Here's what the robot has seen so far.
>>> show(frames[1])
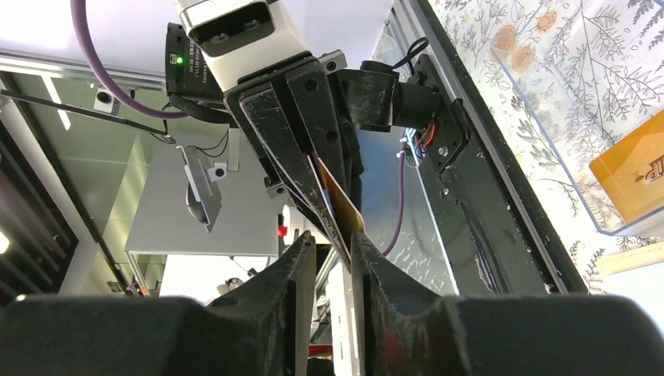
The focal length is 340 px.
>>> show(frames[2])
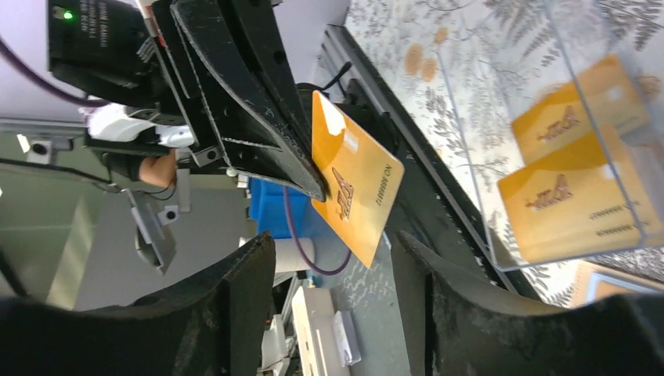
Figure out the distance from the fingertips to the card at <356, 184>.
0.024 meters

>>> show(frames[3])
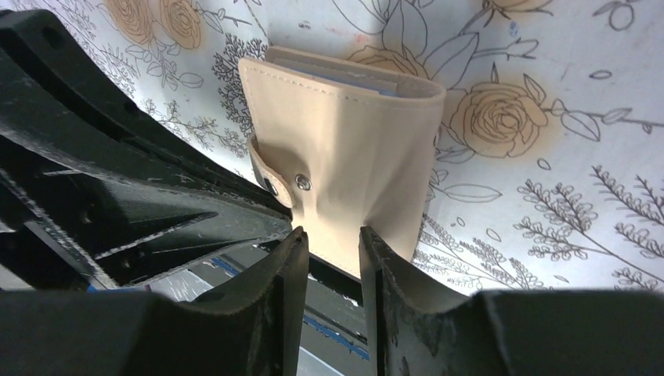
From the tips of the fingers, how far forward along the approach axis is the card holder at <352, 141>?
0.010 meters

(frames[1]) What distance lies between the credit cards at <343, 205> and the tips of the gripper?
0.057 meters

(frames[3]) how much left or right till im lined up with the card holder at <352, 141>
0.007 meters to the right

